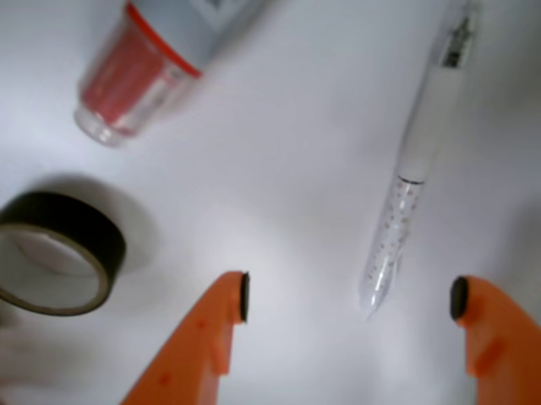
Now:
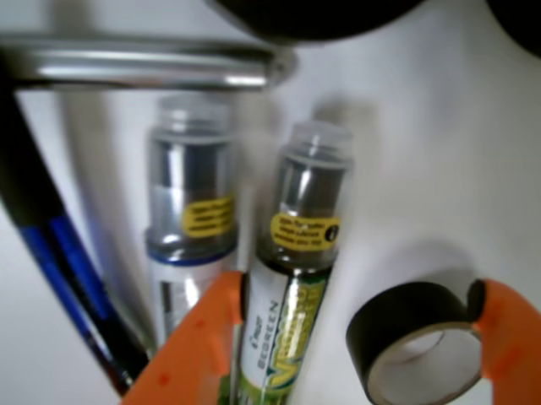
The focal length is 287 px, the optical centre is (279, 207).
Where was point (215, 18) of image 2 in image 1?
out of view
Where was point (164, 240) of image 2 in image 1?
out of view
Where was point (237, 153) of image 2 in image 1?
out of view
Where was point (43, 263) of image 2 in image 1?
out of view
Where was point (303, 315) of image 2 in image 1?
out of view
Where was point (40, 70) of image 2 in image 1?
out of view
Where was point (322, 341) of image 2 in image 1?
out of view
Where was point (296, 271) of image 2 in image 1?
out of view
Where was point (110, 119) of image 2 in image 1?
out of view
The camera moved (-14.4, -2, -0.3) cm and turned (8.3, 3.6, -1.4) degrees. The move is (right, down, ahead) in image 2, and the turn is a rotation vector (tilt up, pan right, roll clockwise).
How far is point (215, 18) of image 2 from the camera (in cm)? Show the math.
Same point in image 1: out of view, so can't triangulate
Depth by eye ~ 6.3 cm
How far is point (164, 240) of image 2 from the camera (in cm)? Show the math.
Same point in image 1: out of view, so can't triangulate
Depth by eye ~ 6.1 cm
